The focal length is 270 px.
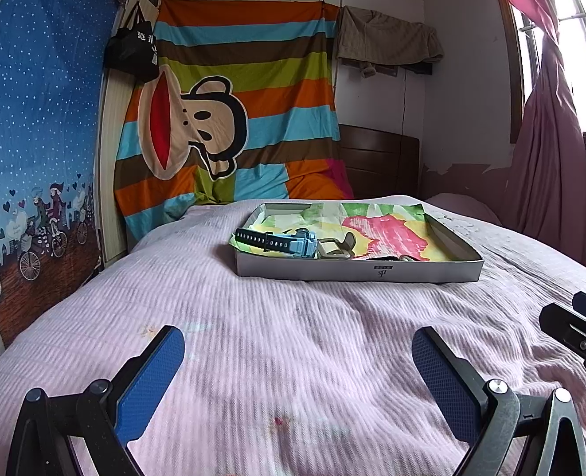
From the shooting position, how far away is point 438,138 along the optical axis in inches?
63.42

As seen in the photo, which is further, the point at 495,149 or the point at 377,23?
the point at 377,23

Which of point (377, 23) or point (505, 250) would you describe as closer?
point (505, 250)

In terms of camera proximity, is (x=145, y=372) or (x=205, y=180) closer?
(x=145, y=372)

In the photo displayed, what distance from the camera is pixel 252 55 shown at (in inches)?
57.75

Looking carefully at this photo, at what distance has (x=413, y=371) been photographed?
7.86 inches

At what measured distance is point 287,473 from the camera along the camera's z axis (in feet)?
0.341

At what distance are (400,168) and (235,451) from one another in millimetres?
1957

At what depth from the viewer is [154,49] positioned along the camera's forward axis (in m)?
1.018

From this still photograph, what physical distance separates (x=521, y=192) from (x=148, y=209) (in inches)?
69.91

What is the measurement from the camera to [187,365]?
0.527 ft

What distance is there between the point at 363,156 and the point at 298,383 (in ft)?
5.826

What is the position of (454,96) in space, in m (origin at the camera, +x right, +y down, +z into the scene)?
(1.048, -0.949, 1.391)

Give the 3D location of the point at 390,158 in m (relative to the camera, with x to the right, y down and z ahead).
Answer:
(0.676, -0.560, 1.774)

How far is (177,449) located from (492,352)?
0.281 meters

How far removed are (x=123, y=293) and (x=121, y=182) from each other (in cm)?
130.4

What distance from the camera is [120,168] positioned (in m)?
1.203

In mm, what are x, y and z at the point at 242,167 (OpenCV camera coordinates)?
(-274, -386, 1441)

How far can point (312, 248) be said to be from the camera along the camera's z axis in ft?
1.135

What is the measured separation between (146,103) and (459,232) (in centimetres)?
155.3

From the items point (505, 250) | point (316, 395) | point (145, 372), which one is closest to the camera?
point (145, 372)

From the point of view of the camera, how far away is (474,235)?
1.595 ft

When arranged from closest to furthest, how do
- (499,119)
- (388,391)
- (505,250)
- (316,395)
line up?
1. (316,395)
2. (388,391)
3. (505,250)
4. (499,119)
